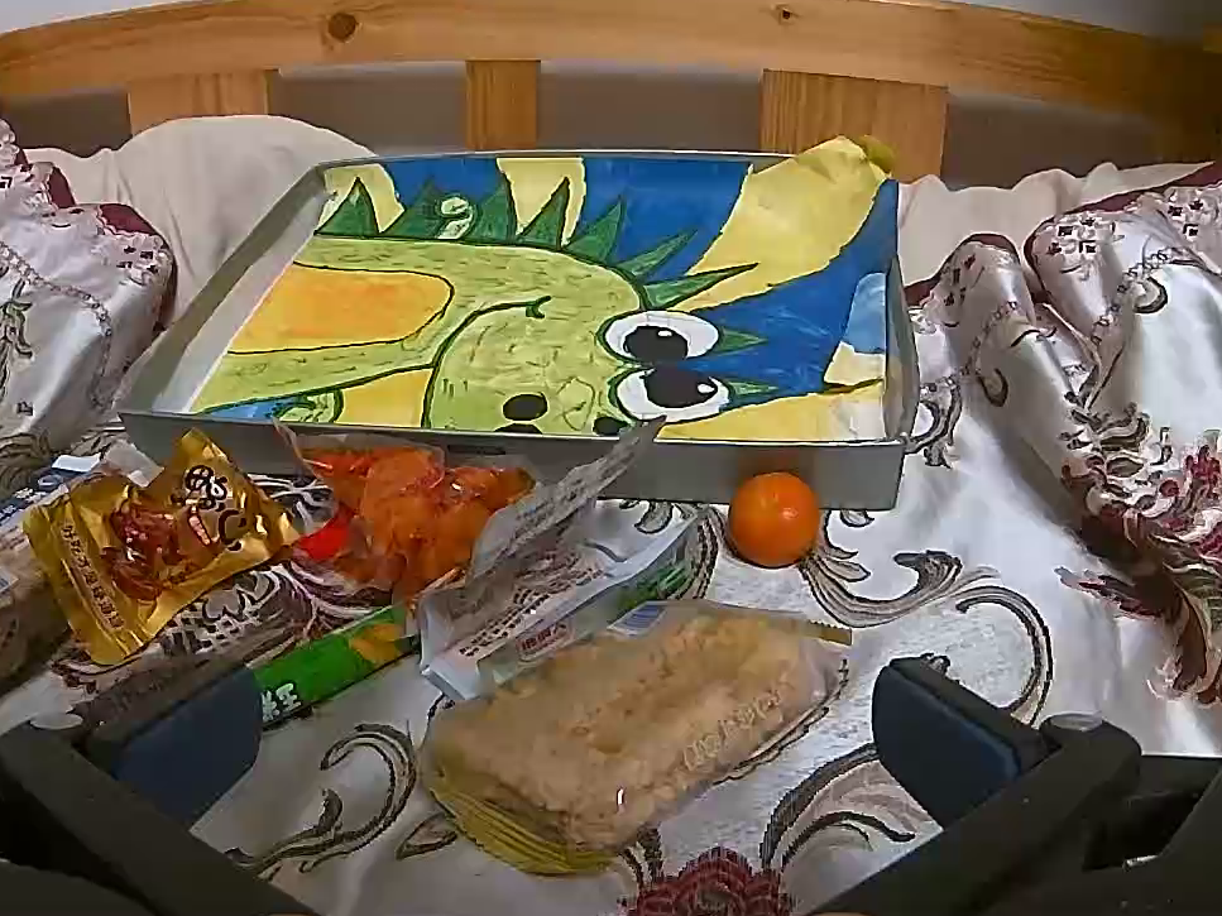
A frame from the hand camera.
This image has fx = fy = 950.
Operator: A pointer held at the rice crispy bar should indicate the gold packet near (153, 542). Which way in the image does it aim horizontally, right or left?
Robot: left
Operator: Sweeping across the picture rightward, which of the gold packet near (153, 542) or the rice crispy bar gets touched first?
Robot: the gold packet
Operator: Which side of the shallow tray near (899, 378) do I nudge, right or left, so it ends up closer to the middle of the image?
Robot: right
